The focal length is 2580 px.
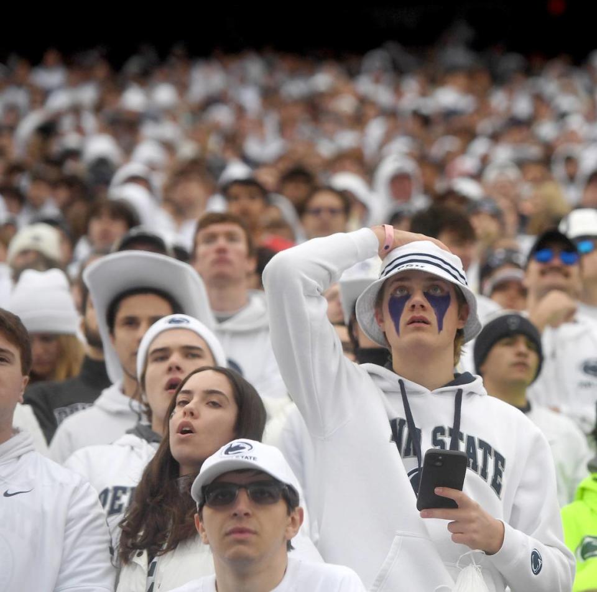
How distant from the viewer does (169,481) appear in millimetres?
9445

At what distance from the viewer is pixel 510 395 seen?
13055 mm

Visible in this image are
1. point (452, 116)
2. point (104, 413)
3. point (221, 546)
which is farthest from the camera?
point (452, 116)

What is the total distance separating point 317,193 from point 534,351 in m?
7.10

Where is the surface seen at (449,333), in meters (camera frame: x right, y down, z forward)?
(0.54, 0.13, 9.16)

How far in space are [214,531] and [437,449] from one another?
821 mm

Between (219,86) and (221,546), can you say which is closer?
(221,546)

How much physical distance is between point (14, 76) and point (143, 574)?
34.8 meters

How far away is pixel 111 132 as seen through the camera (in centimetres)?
3494

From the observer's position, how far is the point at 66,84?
1693 inches

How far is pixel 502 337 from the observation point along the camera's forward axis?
13.2 m

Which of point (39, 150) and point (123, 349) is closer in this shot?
point (123, 349)

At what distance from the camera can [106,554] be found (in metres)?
9.12

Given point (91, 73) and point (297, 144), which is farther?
point (91, 73)

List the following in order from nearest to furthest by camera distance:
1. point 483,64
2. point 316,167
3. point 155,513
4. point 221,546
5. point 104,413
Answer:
point 221,546, point 155,513, point 104,413, point 316,167, point 483,64

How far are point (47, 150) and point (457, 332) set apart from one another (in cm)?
2336

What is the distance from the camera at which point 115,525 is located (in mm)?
9703

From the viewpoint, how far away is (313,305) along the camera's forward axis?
889 cm

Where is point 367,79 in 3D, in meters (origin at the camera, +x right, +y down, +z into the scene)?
(1.24, -3.89, 46.31)

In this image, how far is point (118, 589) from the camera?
357 inches

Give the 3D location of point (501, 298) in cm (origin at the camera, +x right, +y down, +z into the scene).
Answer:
(129, 2, 1641)

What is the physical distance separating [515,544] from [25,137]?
1030 inches

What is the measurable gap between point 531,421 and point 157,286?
3.85 m
